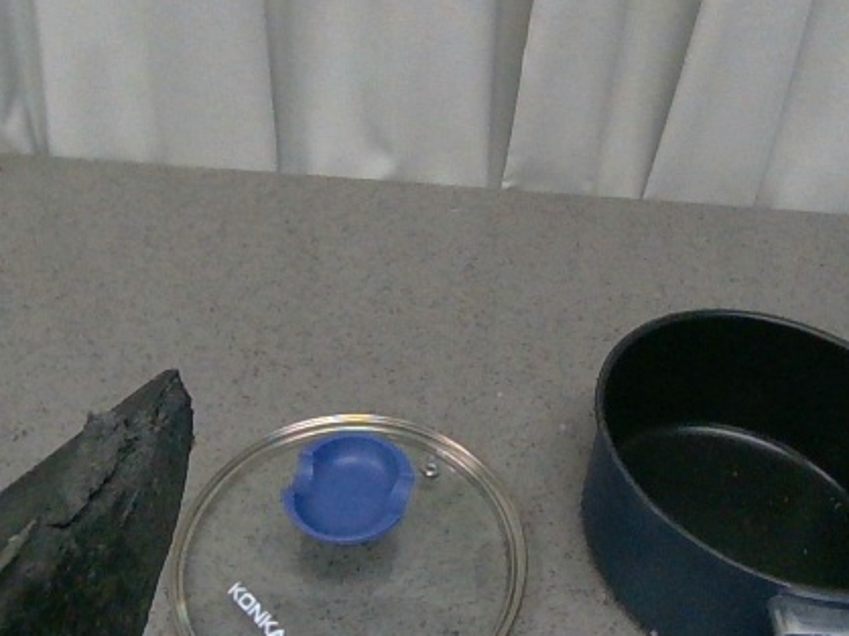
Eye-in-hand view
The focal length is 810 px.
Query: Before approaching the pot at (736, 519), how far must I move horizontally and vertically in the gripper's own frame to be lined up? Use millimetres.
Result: The gripper should go 141mm right and 266mm down.
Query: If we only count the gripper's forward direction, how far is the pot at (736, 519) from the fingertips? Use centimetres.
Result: Close to 21.8cm.
